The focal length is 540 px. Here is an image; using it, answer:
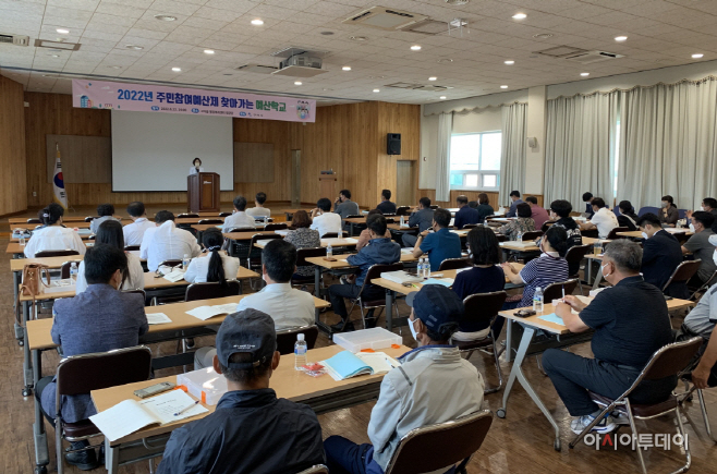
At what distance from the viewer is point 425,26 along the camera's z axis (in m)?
8.08

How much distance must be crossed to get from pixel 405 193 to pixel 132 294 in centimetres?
1578

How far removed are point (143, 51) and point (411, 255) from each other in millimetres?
6894

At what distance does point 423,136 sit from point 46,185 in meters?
12.0

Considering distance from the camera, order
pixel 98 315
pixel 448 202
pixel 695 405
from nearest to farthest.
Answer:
pixel 98 315
pixel 695 405
pixel 448 202

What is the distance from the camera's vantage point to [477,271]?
421 centimetres

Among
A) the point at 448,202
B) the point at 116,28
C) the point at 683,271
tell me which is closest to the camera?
the point at 683,271

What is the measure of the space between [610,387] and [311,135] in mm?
17294

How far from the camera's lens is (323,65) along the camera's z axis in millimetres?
11133

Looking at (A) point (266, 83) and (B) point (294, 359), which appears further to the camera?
(A) point (266, 83)

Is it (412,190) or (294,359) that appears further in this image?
(412,190)

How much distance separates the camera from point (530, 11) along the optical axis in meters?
7.29

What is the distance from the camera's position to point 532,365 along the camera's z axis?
4.87 m

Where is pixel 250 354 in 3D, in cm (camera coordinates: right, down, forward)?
(-33, 36, 164)

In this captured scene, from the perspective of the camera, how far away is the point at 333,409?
2596 millimetres

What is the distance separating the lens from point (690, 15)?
747cm

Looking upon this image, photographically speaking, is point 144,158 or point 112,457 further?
point 144,158

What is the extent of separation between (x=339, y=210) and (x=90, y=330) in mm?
8412

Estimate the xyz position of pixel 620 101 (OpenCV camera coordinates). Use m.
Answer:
(5.94, -3.06, 12.29)

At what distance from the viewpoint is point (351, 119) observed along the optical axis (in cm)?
1775

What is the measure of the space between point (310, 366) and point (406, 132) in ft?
51.3

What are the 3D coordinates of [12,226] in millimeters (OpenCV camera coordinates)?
(-5296, -167, 8297)

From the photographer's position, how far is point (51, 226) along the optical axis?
5.92 m
